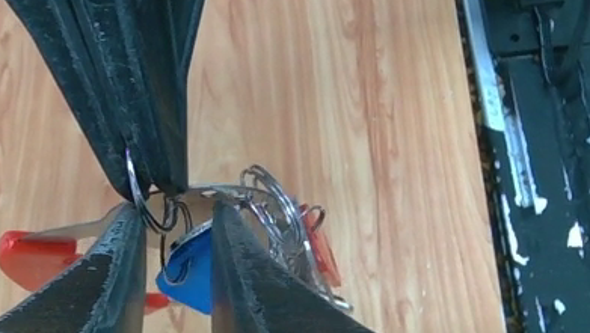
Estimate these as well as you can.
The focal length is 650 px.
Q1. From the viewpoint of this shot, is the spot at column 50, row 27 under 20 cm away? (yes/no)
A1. yes

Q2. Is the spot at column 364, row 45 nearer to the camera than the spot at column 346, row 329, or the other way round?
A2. spot at column 346, row 329

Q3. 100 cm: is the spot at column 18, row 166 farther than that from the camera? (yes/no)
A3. no

